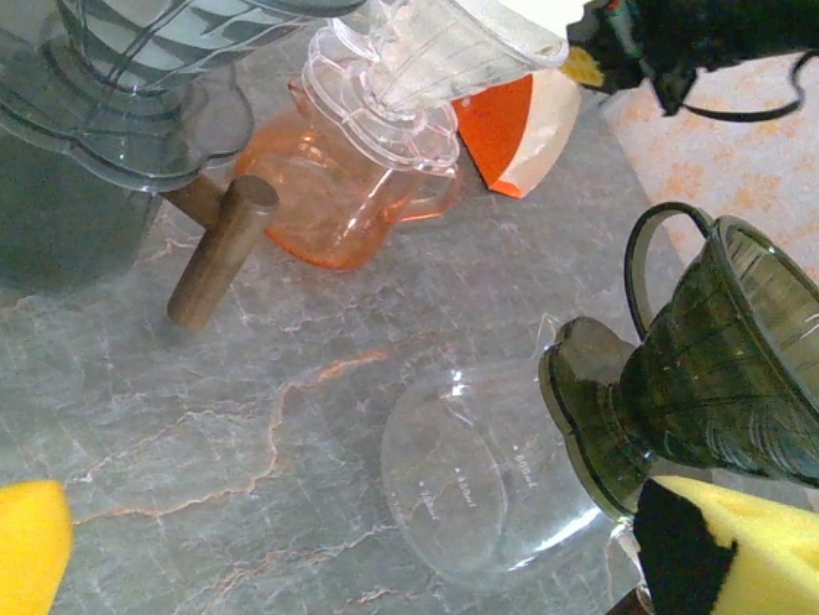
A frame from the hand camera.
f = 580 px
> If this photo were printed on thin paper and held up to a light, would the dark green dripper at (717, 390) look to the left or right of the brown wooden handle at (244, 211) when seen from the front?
right
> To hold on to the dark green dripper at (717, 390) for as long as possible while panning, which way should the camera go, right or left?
right
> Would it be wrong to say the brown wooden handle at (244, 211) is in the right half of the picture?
yes
